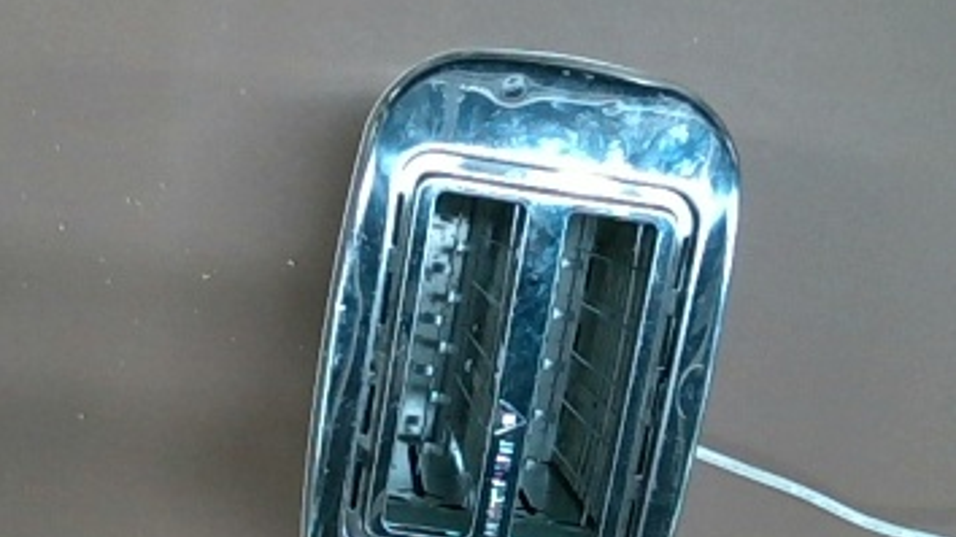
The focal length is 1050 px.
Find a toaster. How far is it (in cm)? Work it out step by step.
Location: (525, 389)
Endpoints: (322, 344), (708, 392)
Apparent size = √((708 - 322)² + (392 - 344)²) = 389 px
Actual size ≈ 15.7 cm
Depth = focal length × actual size / apparent size = 1050 × 15.7 / 389 = 42.4 cm
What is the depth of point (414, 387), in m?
0.51
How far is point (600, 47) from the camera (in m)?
0.57
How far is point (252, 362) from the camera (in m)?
0.60
